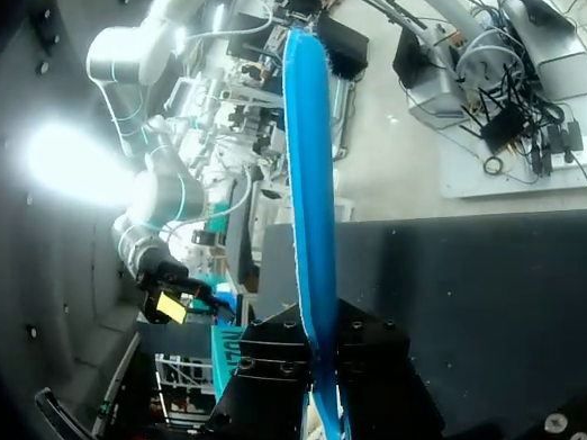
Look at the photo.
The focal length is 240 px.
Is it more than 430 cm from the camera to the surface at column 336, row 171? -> no
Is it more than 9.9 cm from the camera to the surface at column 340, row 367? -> no
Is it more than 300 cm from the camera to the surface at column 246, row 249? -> no
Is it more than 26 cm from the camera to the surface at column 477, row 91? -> yes
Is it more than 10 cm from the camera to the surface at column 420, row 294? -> yes
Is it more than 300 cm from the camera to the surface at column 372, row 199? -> no
